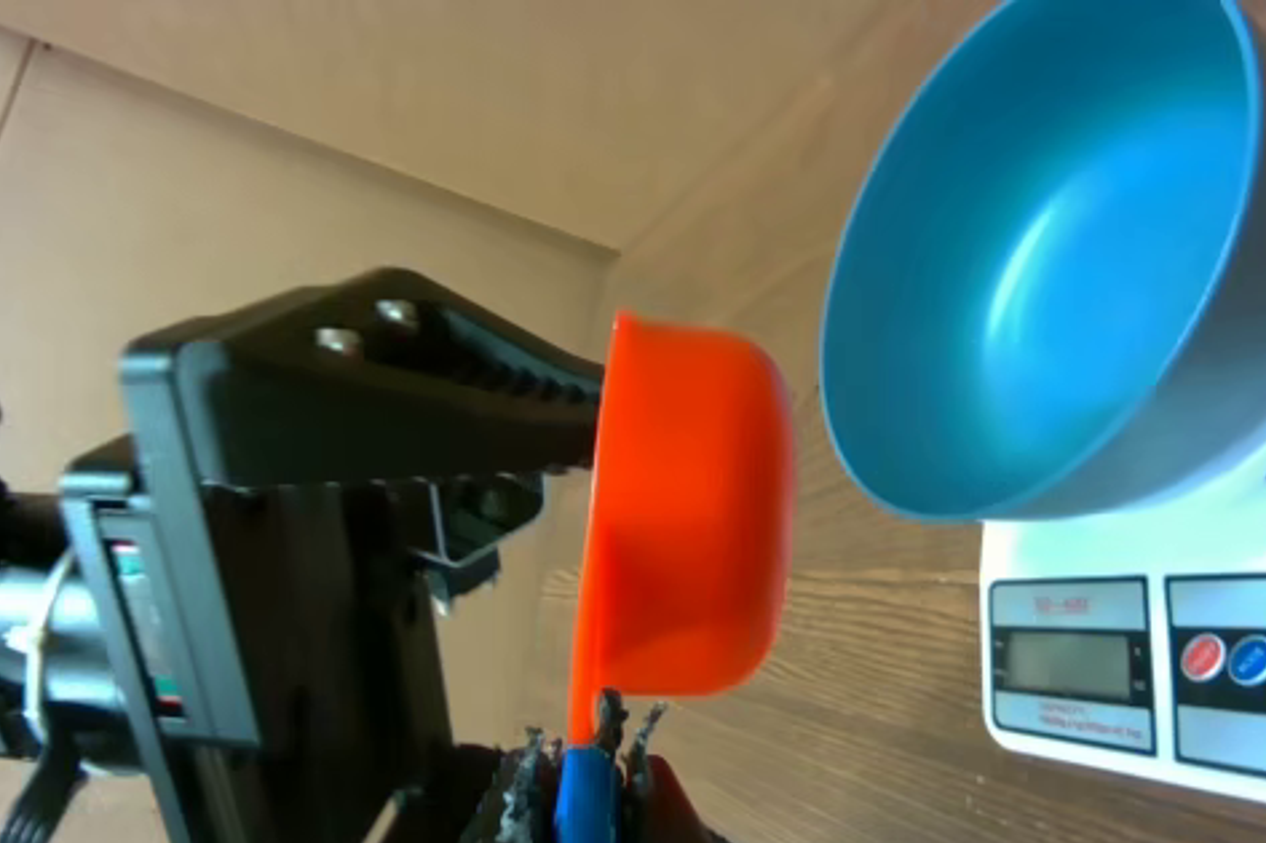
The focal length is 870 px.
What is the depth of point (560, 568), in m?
0.974
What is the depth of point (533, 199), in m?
0.946
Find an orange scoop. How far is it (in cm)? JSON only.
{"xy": [683, 579], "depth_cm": 11.6}
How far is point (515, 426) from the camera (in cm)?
13.1
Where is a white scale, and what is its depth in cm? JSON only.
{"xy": [1229, 654], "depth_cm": 25.1}
